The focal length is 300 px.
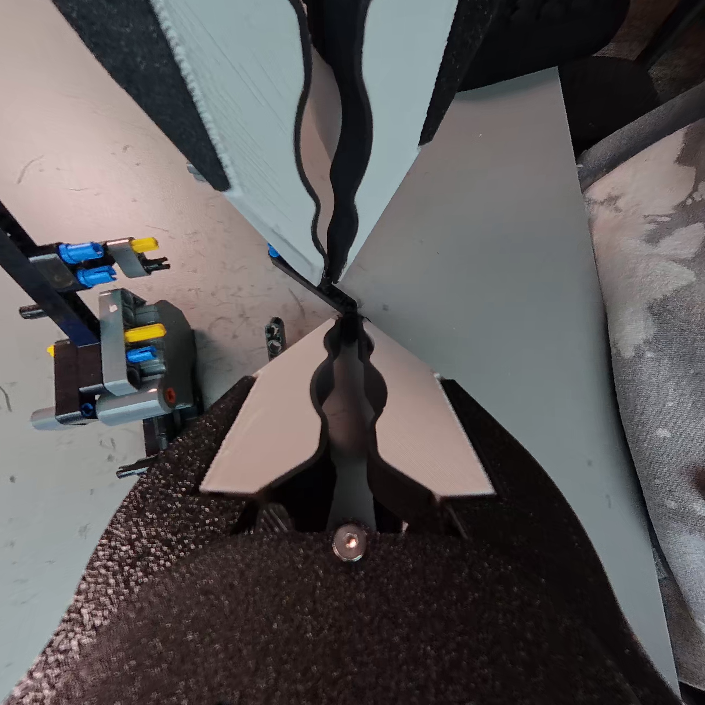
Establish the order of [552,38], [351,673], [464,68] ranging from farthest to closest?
[552,38]
[464,68]
[351,673]

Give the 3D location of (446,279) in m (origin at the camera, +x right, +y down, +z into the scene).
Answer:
(0.052, -0.040, 0.164)

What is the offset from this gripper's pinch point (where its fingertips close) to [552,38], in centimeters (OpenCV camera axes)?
(12.6, -18.4, 3.4)

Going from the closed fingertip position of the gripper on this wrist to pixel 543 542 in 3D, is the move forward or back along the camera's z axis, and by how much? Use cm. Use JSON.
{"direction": "back", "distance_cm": 9.7}

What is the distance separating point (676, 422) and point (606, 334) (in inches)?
2.10

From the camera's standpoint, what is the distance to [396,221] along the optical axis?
170mm

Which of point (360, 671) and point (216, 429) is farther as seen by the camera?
point (216, 429)

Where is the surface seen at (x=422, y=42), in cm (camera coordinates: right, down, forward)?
(1.6, -7.2, 6.9)

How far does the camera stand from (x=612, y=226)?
0.17 metres

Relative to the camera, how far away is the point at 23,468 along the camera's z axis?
132mm

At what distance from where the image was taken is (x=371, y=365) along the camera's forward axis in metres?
0.10

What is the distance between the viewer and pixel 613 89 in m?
0.29

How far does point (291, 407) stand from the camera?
85 millimetres

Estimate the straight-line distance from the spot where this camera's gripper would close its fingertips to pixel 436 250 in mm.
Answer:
66

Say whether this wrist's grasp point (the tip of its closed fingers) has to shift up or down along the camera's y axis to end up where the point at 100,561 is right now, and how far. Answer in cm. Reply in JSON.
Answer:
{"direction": "down", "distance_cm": 5.2}

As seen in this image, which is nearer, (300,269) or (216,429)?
(216,429)

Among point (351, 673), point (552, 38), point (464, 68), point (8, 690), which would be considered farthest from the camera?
point (552, 38)

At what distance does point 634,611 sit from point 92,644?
0.20m

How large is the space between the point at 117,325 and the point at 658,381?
0.736 feet

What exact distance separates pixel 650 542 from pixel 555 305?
0.12 metres

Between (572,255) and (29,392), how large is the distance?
290 mm

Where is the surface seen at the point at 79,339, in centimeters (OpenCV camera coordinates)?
(-9.7, -0.5, 10.5)

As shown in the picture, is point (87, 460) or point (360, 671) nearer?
point (360, 671)

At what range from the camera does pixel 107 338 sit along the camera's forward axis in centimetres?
10.8

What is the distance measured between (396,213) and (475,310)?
0.235 feet

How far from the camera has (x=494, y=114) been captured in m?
0.19

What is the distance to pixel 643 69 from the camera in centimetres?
30.2
